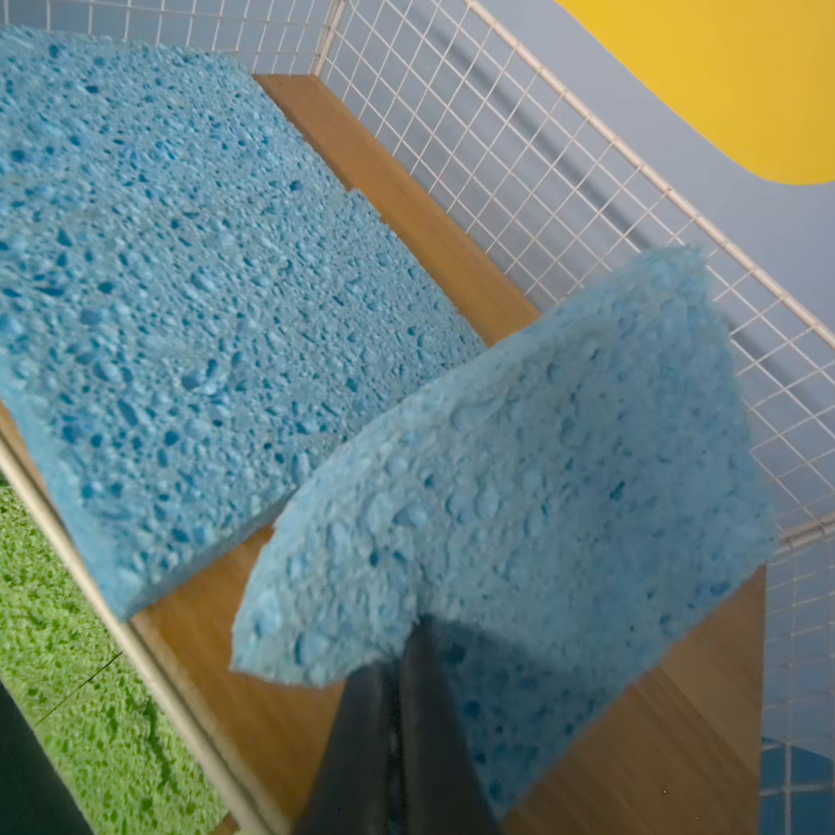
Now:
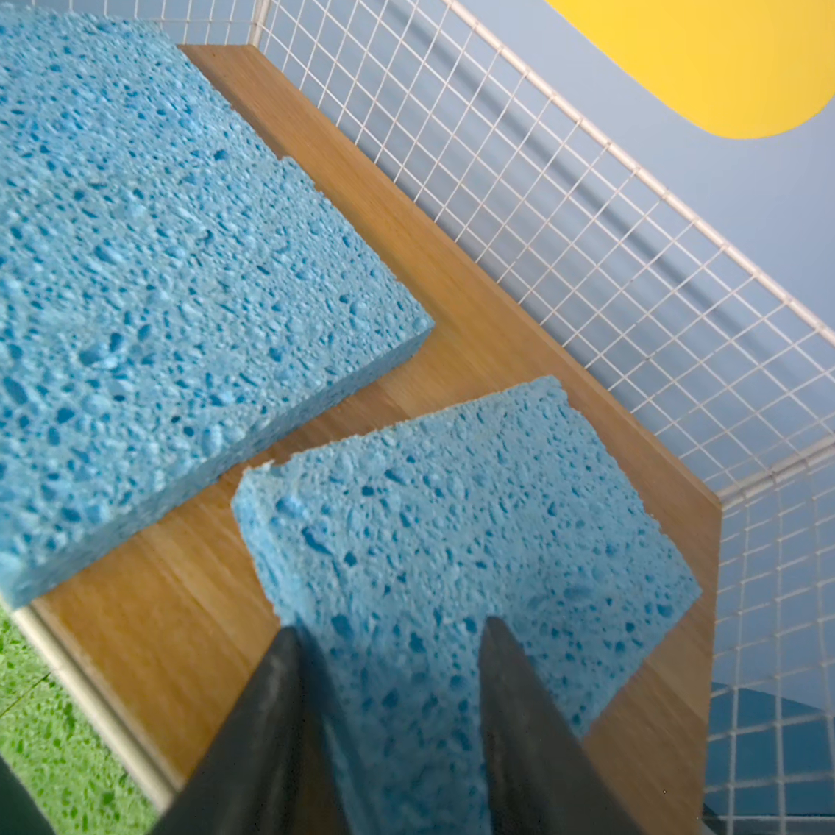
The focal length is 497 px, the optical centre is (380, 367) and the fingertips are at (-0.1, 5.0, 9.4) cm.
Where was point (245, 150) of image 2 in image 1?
[317, 181]
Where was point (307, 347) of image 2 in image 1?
[380, 378]
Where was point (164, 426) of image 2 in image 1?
[257, 452]
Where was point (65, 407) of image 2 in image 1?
[171, 430]
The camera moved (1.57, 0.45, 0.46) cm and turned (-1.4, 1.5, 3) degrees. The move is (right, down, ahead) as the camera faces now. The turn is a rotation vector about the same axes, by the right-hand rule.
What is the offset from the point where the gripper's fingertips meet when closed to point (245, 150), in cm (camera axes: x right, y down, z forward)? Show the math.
In image 1: (317, 181)
Lens distortion: small
With the camera's turn undone = (317, 181) rotated by (1.4, -1.5, -3) degrees = (293, 170)
Disparity in x = 293 - 245 = 48 px
Pixels from centre = 293 - 380 = -87 px
Depth = (focal length * move right - pixels from centre * move ahead) / disparity = (497 * 1.57 - (-87) * 0.46) / 48 = (780.29 - (-40.02)) / 48 = 820.31 / 48 = 17.1 cm
Right of the camera ≈ -4.7 cm
Down from the camera ≈ -7.0 cm
Offset = (right, down, depth) - fingertips = (-4.7, -7.0, 17.1) - (-0.1, 5.0, 9.4) = (-4.6, -12.0, 7.7) cm
Is that point where the fingertips would close? no
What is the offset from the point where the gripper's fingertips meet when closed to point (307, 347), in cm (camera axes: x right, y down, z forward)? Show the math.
In image 1: (380, 378)
Lens distortion: small
With the camera's turn undone = (380, 378) rotated by (1.4, -1.5, -3) degrees = (367, 366)
Disparity in x = 367 - 307 = 60 px
Pixels from centre = 367 - 380 = -13 px
Depth = (focal length * move right - pixels from centre * move ahead) / disparity = (497 * 1.57 - (-13) * 0.46) / 60 = (780.29 - (-5.98)) / 60 = 786.27 / 60 = 13.1 cm
Right of the camera = (x - centre x) * depth / focal length = (307 - 380) * 13.1 / 497 = -1.9 cm
Down from the camera = (y - centre y) * depth / focal length = (347 - 367) * 13.1 / 497 = -0.5 cm
Offset = (right, down, depth) - fingertips = (-1.9, -0.5, 13.1) - (-0.1, 5.0, 9.4) = (-1.8, -5.5, 3.7) cm
Is that point where the fingertips would close? no
